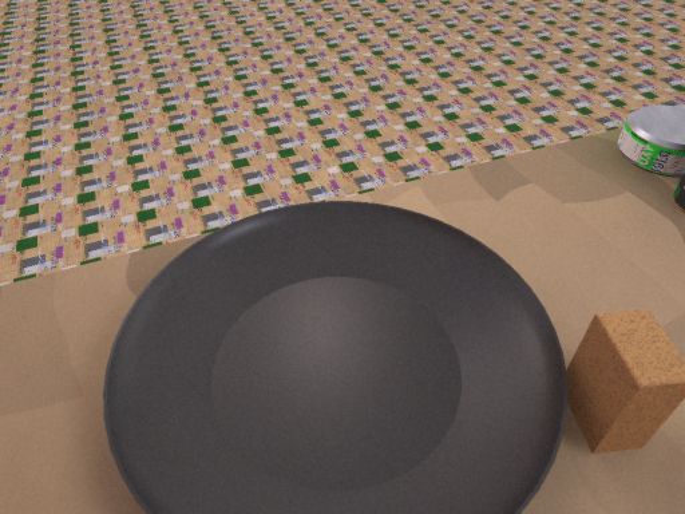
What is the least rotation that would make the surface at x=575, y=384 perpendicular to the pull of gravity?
Approximately 90 deg.
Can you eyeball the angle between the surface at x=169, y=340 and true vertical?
Approximately 62 deg.
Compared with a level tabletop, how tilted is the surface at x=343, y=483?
Approximately 1 deg.
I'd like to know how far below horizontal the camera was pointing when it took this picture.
Approximately 44 deg.
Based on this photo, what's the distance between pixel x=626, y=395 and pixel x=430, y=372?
Approximately 11 centimeters.
